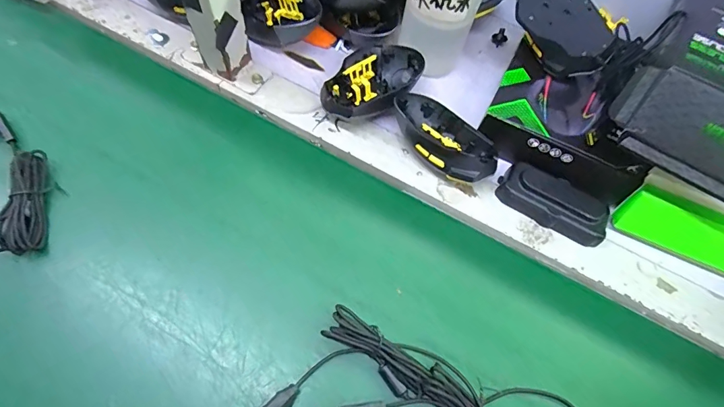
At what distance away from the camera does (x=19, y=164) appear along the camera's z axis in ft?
1.213

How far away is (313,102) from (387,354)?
0.883 ft

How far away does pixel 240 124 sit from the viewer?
0.430 m

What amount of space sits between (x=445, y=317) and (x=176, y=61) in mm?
394

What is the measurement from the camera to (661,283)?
388 mm

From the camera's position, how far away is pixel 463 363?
341mm

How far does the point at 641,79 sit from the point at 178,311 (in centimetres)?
42.1

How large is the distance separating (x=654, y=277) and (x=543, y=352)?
0.141 m

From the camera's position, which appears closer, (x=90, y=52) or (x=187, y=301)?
(x=187, y=301)

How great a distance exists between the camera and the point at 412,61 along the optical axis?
44.3 centimetres

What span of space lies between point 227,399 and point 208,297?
3.28 inches

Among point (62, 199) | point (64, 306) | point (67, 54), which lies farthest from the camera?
point (67, 54)

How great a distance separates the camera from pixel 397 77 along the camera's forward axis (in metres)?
0.466

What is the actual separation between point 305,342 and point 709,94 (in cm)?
36.6

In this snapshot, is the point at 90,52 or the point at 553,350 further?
the point at 90,52

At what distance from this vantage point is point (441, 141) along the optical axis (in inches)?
15.07

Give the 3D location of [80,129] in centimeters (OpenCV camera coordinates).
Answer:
(-29.1, -7.7, 42.1)

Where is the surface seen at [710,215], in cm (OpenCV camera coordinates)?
(32.1, 1.1, 37.5)

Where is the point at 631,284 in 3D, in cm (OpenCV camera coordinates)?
(25.4, 7.7, 38.4)

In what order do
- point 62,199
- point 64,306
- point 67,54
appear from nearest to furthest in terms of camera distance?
point 64,306 < point 62,199 < point 67,54

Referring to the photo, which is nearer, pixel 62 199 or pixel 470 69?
pixel 62 199

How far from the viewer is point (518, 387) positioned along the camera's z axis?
33.5 cm

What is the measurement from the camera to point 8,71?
0.431m
